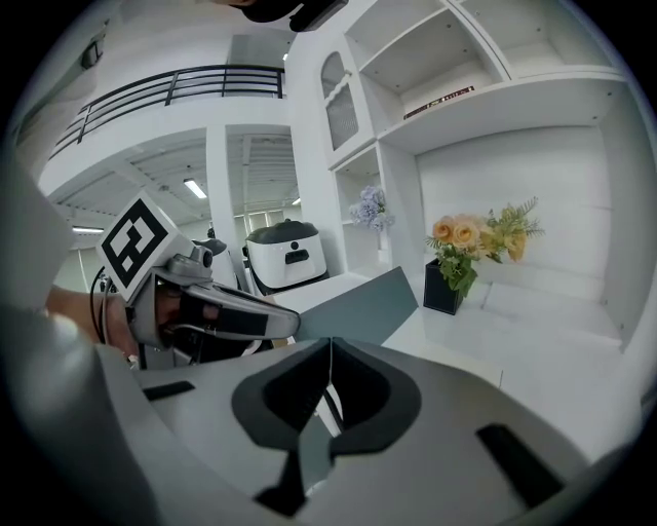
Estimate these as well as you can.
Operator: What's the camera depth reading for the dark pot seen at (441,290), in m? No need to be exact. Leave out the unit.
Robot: 0.33
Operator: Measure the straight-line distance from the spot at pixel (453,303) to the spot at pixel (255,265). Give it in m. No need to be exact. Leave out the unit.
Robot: 1.09
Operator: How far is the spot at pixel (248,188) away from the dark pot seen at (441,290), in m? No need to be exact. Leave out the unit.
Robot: 4.49
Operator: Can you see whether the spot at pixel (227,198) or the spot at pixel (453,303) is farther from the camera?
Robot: spot at pixel (227,198)
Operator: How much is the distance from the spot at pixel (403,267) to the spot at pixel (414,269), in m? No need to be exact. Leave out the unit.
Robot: 0.08
